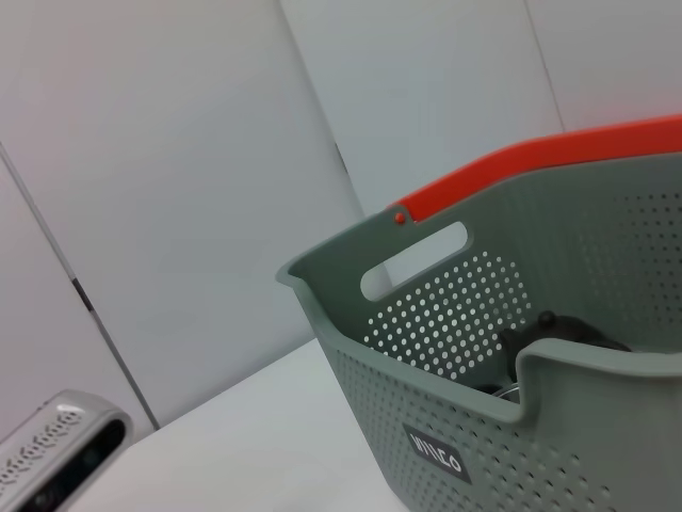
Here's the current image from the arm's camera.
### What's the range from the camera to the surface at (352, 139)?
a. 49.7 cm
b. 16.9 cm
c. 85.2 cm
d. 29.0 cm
c.

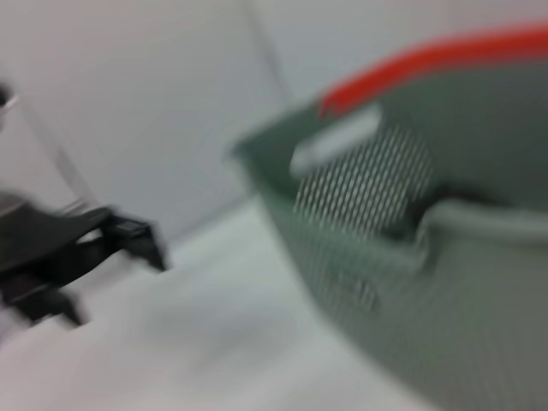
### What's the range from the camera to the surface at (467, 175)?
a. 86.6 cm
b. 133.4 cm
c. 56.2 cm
c.

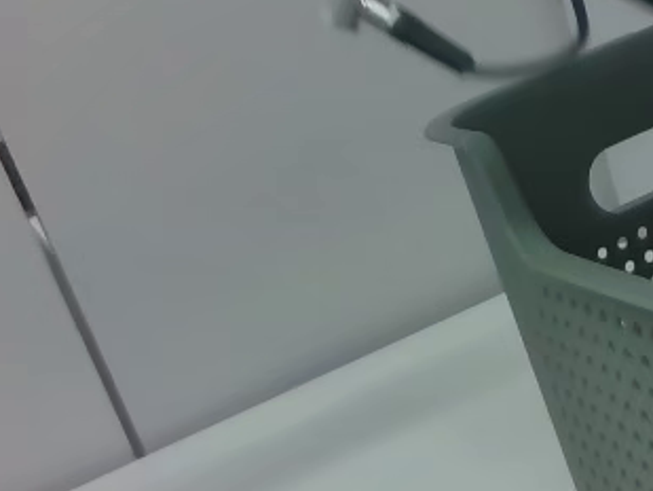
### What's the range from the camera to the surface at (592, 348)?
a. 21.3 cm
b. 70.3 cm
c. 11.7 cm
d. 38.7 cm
d.

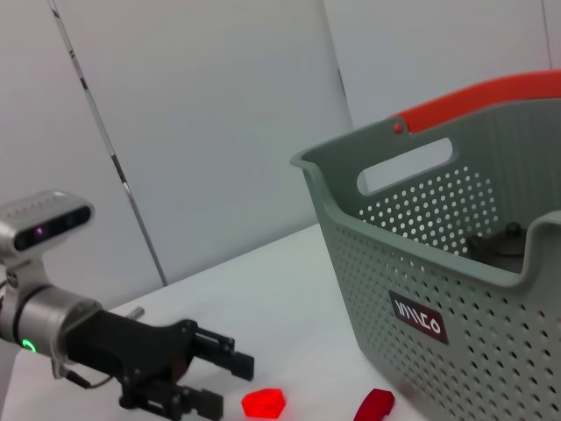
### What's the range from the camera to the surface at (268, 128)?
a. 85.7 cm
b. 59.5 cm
a.

